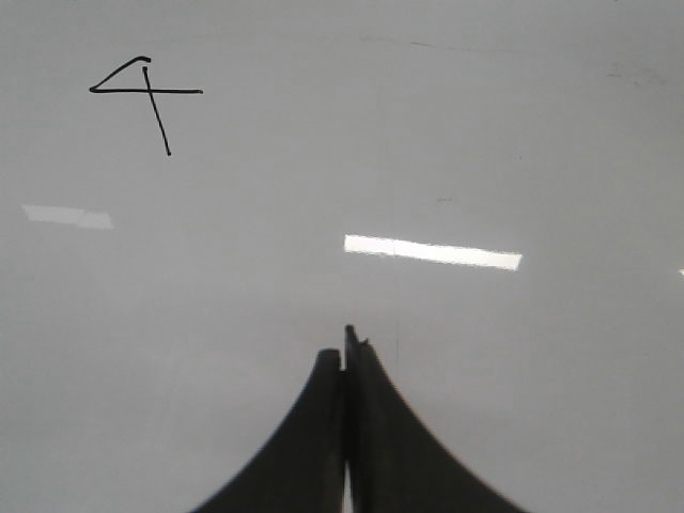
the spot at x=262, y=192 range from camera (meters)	0.335
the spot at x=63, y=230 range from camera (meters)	0.343
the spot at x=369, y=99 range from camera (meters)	0.335
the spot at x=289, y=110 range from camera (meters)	0.338
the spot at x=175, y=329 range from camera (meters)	0.333
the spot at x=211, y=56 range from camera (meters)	0.346
